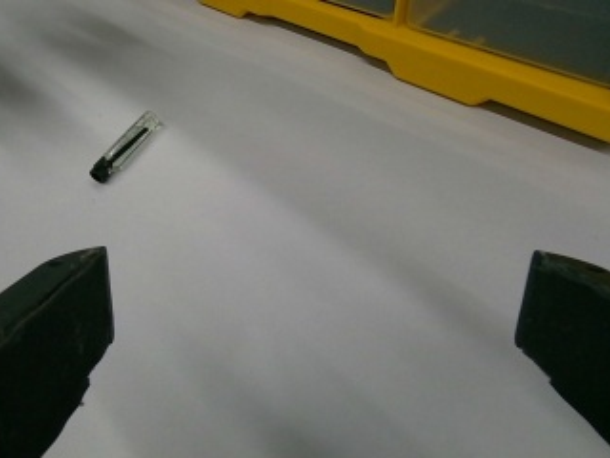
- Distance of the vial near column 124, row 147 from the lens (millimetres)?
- 218 millimeters
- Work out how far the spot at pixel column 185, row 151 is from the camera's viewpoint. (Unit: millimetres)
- 222 millimeters
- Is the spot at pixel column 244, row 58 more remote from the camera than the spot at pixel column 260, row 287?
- yes
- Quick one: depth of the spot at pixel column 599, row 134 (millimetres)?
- 201 millimeters
